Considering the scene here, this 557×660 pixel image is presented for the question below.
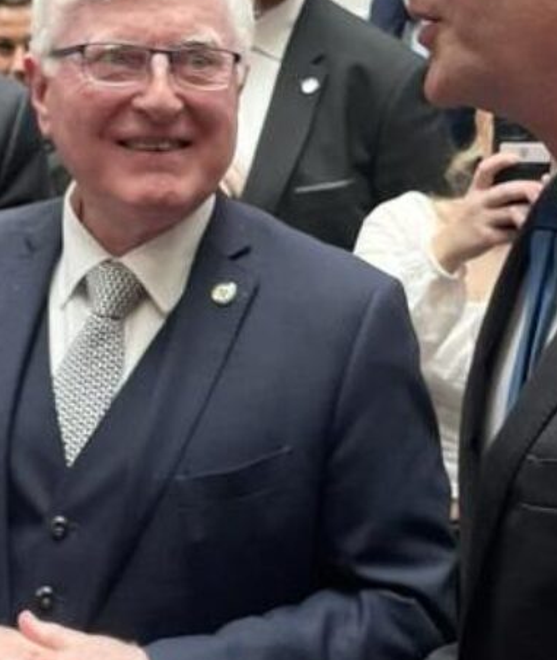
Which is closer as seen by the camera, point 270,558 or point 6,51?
point 270,558

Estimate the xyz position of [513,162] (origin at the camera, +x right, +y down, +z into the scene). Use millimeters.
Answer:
(324, -231, 2569)

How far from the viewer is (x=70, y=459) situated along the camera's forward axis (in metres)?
2.01

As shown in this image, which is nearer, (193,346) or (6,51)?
(193,346)

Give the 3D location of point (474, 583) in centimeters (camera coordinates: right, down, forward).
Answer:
(16, 21, 156)

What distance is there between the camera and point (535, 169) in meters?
2.57

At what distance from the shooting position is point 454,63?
5.38 feet

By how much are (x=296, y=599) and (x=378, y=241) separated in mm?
979

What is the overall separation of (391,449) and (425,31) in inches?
19.8

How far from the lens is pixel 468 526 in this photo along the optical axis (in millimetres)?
1618

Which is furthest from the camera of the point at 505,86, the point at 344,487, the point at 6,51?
the point at 6,51

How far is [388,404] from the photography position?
2013 mm

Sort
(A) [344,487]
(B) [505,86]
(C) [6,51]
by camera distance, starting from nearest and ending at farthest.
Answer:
(B) [505,86], (A) [344,487], (C) [6,51]

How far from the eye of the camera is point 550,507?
1.46 m

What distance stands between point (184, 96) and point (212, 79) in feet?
0.18

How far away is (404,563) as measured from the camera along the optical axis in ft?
6.62

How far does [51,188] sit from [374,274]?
4.78 feet

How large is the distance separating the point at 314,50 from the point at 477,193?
3.72 feet

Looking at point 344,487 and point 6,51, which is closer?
point 344,487

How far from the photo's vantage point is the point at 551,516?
1.46 m

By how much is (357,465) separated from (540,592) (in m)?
0.51

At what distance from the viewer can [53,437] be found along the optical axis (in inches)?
79.6

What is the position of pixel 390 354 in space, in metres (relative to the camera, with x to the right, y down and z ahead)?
(0.12, 0.03, 2.03)
